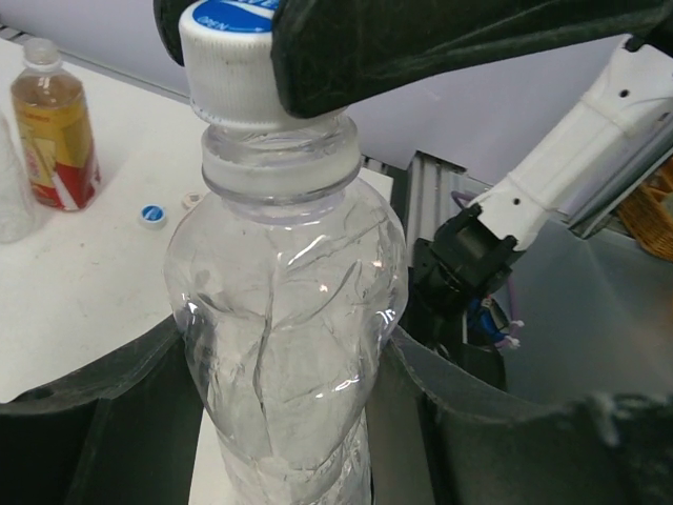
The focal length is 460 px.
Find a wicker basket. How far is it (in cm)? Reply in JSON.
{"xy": [664, 219], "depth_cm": 73.5}
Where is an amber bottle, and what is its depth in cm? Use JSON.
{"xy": [56, 136], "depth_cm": 44.4}
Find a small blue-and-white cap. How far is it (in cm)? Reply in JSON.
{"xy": [151, 215], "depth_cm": 53.7}
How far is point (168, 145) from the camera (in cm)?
63.6
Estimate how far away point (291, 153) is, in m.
0.08
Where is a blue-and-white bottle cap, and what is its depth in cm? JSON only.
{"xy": [225, 53], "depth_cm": 6.8}
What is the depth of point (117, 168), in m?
0.58
